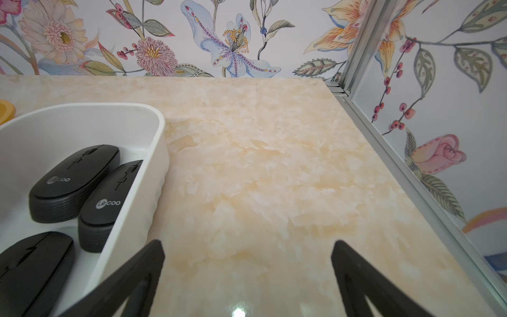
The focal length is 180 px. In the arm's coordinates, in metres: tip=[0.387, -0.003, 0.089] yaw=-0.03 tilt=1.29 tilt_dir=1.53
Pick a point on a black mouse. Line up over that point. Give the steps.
Black mouse: at (37, 260)
Spot straight below the gripper: (245, 291)
Offset right in the image ~ -0.163 m
Offset up in the image ~ 0.010 m
Image right, in the arm's axes = (cos(yaw), sin(yaw)) = (cos(-0.03), sin(-0.03)) = (1.000, -0.030)
Image up, in the arm's axes = (-sin(yaw), cos(yaw)) = (0.030, 1.000)
Move = offset right * image right + offset up * image up = -0.163 * (1.000, -0.030) + 0.010 * (0.030, 1.000) = (-0.163, 0.015) m
Goal = tip + move = (0.387, -0.003) + (-0.163, 0.015) = (0.224, 0.012) m
Length of the move = sqrt((-0.163)**2 + 0.015**2) = 0.164 m
Already lined up (within 0.02 m)? 0.164 >= 0.02, so no
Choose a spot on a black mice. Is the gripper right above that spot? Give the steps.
Black mice: at (101, 208)
Spot straight below the gripper: (245, 291)
Offset right in the image ~ -0.133 m
Offset up in the image ~ 0.048 m
Image right, in the arm's axes = (cos(yaw), sin(yaw)) = (cos(-0.03), sin(-0.03)) = (1.000, -0.030)
Image up, in the arm's axes = (-sin(yaw), cos(yaw)) = (0.030, 1.000)
Move = offset right * image right + offset up * image up = -0.133 * (1.000, -0.030) + 0.048 * (0.030, 1.000) = (-0.132, 0.052) m
Goal = tip + move = (0.387, -0.003) + (-0.132, 0.052) = (0.255, 0.049) m
Length of the move = sqrt((-0.132)**2 + 0.052**2) = 0.142 m
Lined up (within 0.02 m)? 0.142 >= 0.02, so no
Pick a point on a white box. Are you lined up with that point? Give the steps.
White box: at (41, 136)
Spot straight below the gripper: (245, 291)
Offset right in the image ~ -0.241 m
Offset up in the image ~ 0.123 m
Image right, in the arm's axes = (cos(yaw), sin(yaw)) = (cos(-0.03), sin(-0.03)) = (1.000, -0.030)
Image up, in the arm's axes = (-sin(yaw), cos(yaw)) = (0.030, 1.000)
Move = offset right * image right + offset up * image up = -0.241 * (1.000, -0.030) + 0.123 * (0.030, 1.000) = (-0.237, 0.130) m
Goal = tip + move = (0.387, -0.003) + (-0.237, 0.130) = (0.150, 0.127) m
Length of the move = sqrt((-0.237)**2 + 0.130**2) = 0.270 m
Lined up (within 0.02 m)? 0.270 >= 0.02, so no
